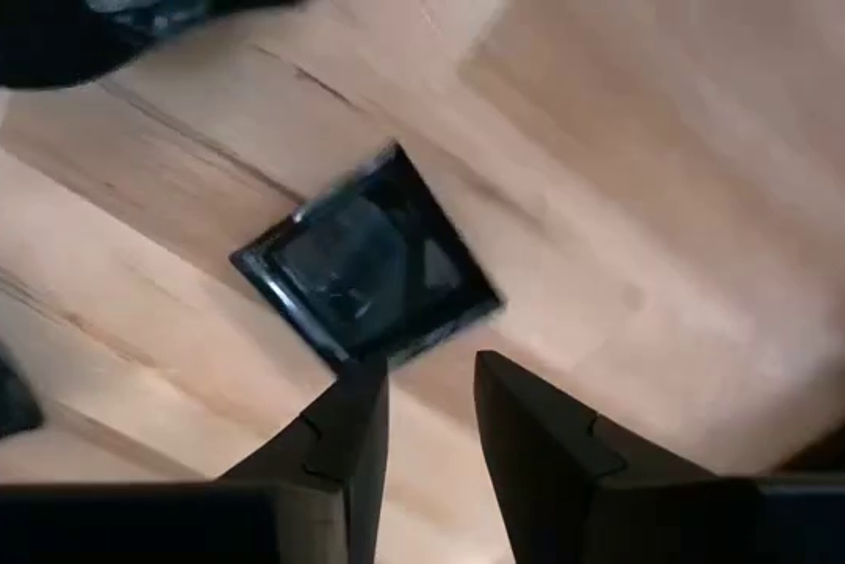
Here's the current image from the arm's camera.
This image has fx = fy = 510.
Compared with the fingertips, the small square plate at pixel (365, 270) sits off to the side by 1.9 cm to the left.
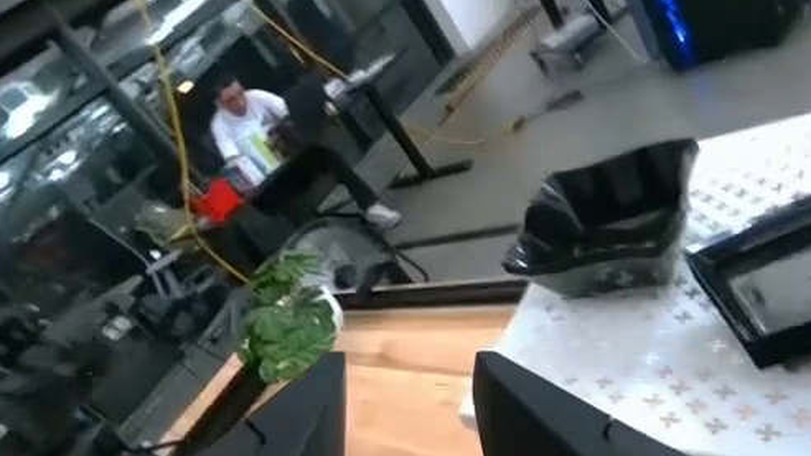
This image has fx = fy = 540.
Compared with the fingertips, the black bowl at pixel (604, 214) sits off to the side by 12.7 cm to the right.
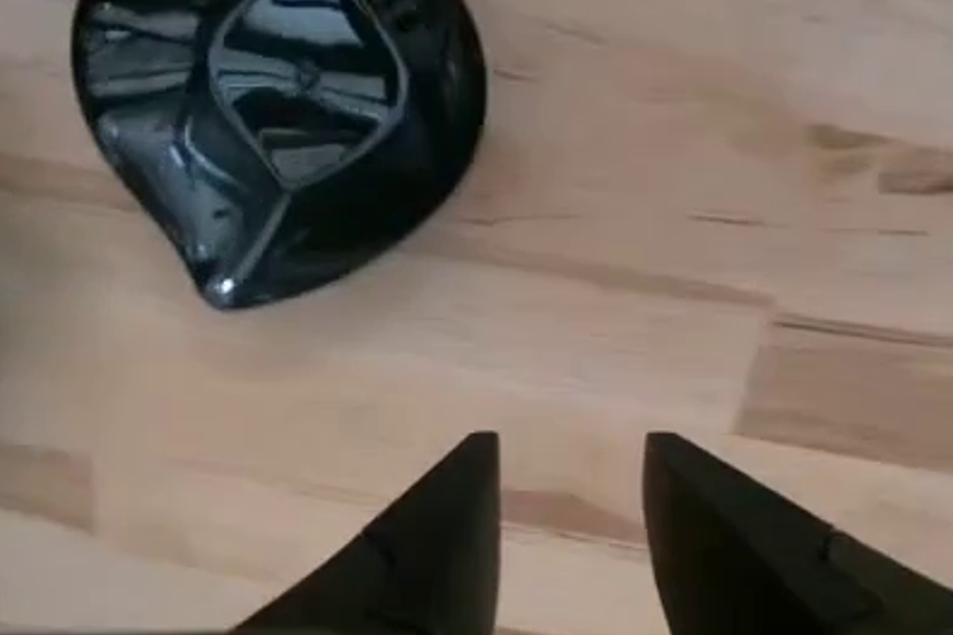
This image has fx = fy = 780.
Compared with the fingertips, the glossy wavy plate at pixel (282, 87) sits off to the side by 5.9 cm to the left.
